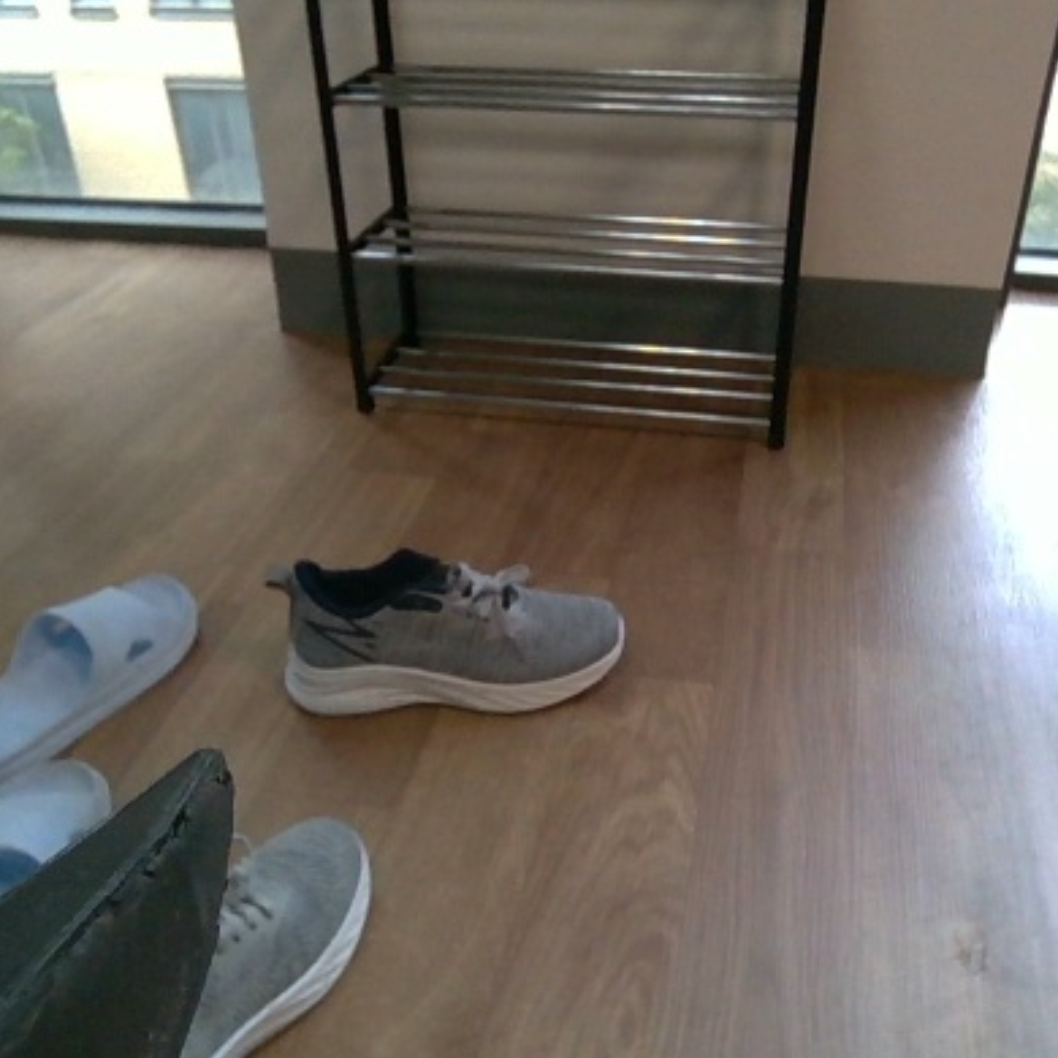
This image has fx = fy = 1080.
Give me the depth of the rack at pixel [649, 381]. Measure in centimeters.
137.4 centimeters
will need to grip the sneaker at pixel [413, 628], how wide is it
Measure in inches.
4.2 inches
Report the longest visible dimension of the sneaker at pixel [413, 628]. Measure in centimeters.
26.0 centimeters
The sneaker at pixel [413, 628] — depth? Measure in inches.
32.6 inches
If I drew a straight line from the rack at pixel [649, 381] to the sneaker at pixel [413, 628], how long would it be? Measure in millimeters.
644 millimeters
